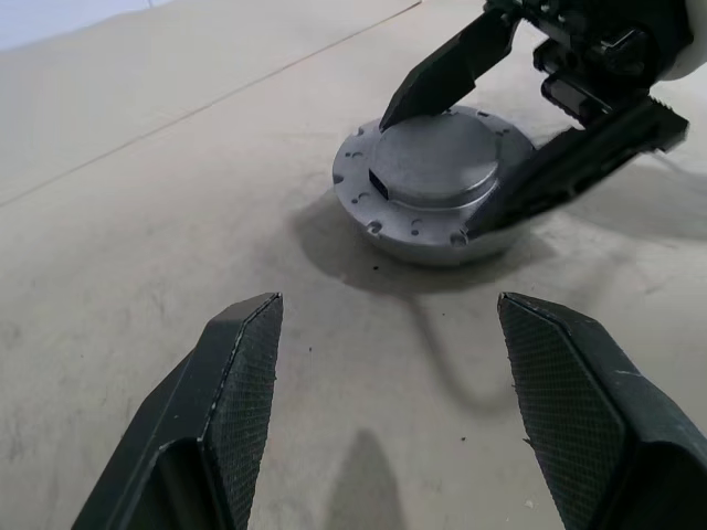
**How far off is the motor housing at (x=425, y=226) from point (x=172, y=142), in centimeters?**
~22.0cm

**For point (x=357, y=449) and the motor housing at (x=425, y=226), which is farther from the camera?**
the motor housing at (x=425, y=226)

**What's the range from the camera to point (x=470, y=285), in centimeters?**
~18.8cm

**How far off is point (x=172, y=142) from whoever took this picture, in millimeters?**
~308mm

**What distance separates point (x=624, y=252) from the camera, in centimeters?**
~19.7cm

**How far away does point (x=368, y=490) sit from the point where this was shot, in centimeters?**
~13.0cm

